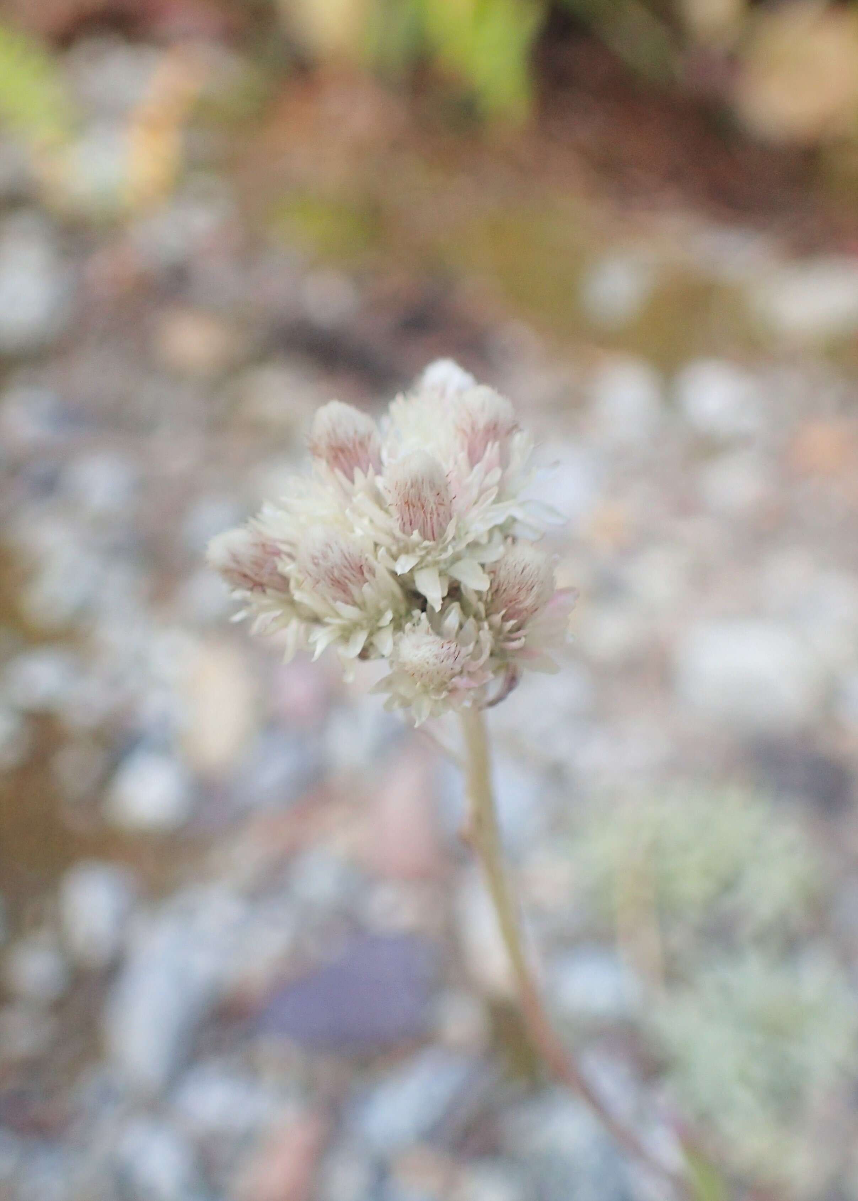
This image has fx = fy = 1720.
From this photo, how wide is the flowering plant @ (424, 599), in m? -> 0.017 m
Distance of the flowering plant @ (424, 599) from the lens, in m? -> 0.097 m
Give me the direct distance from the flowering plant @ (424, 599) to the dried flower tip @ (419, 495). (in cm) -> 0.7 cm
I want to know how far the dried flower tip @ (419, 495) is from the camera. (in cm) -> 9.3 cm
